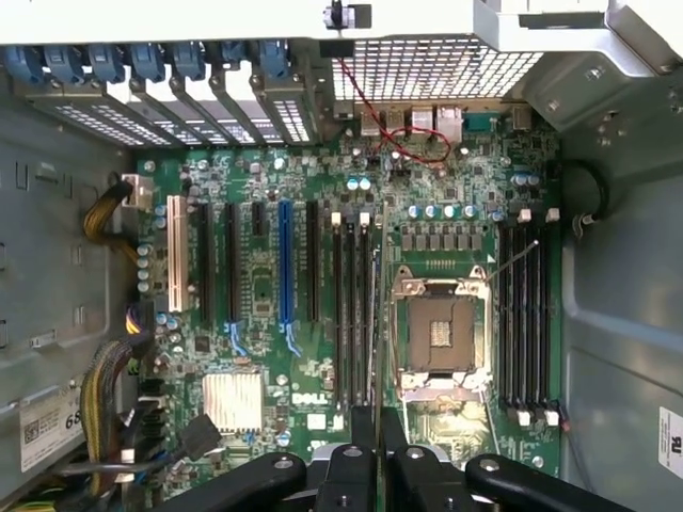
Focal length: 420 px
Checking: how far is the point at (x=396, y=112) from the point at (x=307, y=329)? [cm] Tell me briefly.

About 17.3 cm, straight-line.

Check which of the point at (x=372, y=269) and the point at (x=51, y=54) is farther from the camera. Tell me briefly.

The point at (x=372, y=269), it's more distant.

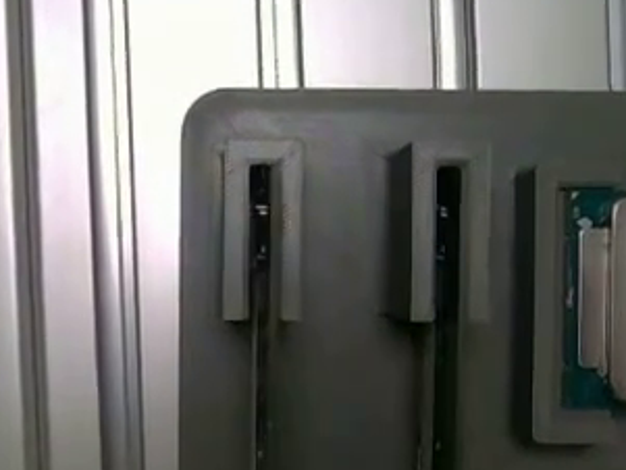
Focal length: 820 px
Checking: how far is the point at (x=381, y=227) from the point at (x=333, y=7)? [cm] Tell me briefly.

About 5.2 cm, straight-line.

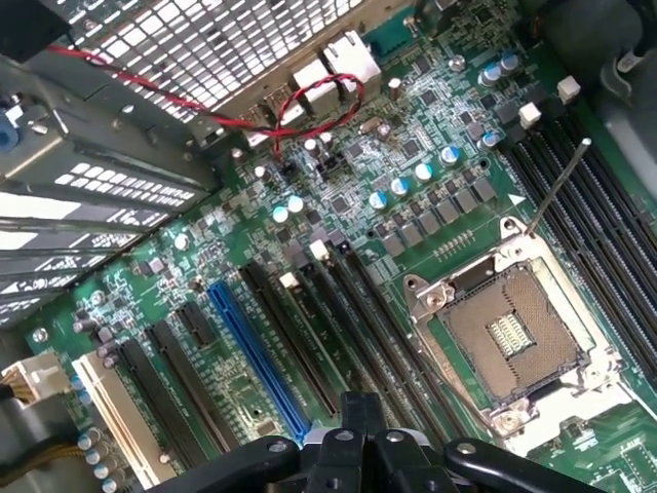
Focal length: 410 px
Checking: how far is the point at (x=538, y=416) from the point at (x=115, y=40)? [cm] Tell me briefly.

About 23.2 cm, straight-line.

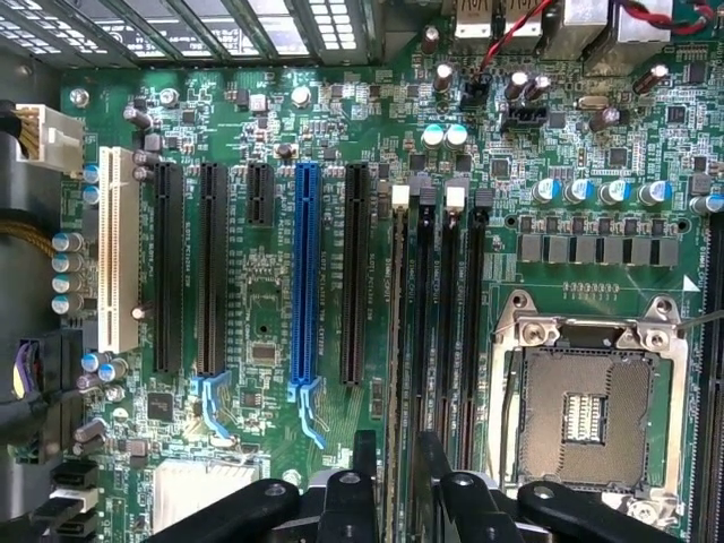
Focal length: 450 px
Checking: how far is the point at (x=684, y=382) from the point at (x=265, y=39)? [cm] Tell me briefly.

About 21.3 cm, straight-line.

